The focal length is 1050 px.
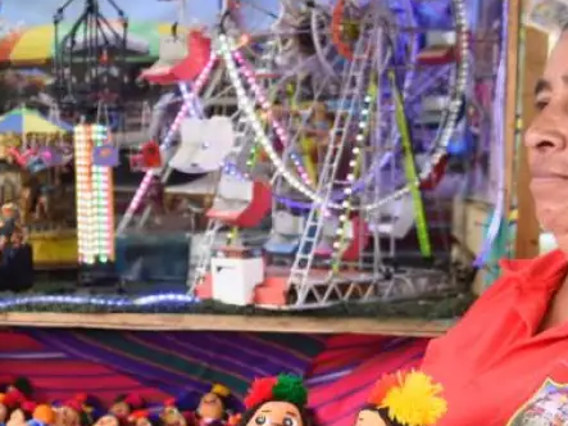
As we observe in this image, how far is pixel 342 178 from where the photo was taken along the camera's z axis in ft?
10.7

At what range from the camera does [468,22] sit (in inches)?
139

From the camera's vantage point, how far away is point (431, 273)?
332cm

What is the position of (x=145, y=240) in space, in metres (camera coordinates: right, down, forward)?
(-0.50, 0.10, 3.72)

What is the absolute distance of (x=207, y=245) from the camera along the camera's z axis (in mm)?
3272

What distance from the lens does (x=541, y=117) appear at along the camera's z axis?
1411mm

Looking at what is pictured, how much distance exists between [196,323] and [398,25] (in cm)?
123

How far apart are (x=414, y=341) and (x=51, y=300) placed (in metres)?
1.06

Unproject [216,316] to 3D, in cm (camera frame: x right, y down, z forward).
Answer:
(-19, 29, 292)

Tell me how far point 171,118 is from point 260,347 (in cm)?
102

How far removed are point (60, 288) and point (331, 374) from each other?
93 centimetres

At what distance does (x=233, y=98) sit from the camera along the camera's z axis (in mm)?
3400

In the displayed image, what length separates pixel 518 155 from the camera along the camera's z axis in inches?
122

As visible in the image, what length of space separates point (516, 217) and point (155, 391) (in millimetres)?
1164

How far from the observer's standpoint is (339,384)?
120 inches

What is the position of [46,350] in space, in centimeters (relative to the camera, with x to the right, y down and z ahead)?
(-74, 43, 321)

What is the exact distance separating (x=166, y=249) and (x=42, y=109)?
29.0 inches

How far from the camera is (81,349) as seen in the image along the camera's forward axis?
3.19 metres
